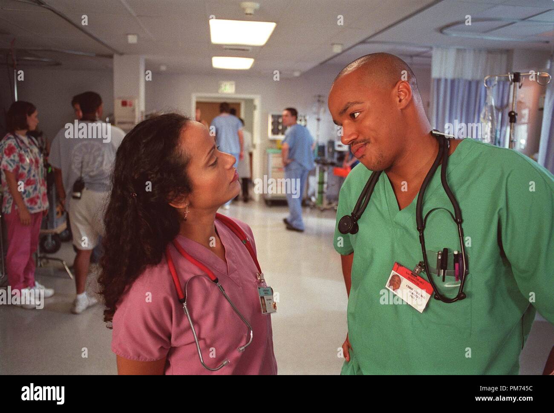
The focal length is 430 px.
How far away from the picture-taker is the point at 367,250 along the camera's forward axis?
1.18 m

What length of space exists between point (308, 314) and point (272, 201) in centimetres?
531

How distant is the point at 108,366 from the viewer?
2.52m

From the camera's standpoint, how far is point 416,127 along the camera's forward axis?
112 cm

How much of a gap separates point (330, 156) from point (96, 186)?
5778 mm

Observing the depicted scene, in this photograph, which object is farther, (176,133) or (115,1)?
(115,1)

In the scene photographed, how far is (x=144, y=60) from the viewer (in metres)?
6.80

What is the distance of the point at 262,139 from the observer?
29.7ft

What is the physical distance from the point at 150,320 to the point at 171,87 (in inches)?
329

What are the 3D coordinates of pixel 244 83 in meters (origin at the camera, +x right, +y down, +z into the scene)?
(-0.66, -2.52, 8.88)

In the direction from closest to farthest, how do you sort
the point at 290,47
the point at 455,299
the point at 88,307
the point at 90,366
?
the point at 455,299 → the point at 90,366 → the point at 88,307 → the point at 290,47

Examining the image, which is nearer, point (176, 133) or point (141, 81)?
point (176, 133)

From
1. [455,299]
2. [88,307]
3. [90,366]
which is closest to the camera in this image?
[455,299]

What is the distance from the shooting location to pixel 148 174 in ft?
3.43

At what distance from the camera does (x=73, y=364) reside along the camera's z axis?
101 inches

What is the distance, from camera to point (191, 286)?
3.49 feet

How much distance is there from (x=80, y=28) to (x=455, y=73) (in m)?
4.82

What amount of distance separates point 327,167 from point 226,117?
2167mm

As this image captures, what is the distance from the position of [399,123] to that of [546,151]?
4.74m

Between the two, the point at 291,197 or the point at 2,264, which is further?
the point at 291,197

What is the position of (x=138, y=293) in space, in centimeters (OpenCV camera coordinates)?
(-31, 20, 98)
